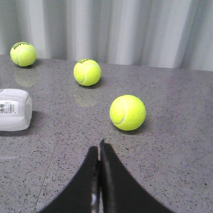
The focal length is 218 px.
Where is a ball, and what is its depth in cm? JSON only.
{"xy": [127, 112], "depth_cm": 37.8}
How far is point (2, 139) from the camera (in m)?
0.379
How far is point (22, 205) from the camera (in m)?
0.282
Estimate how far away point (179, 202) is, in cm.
29.7
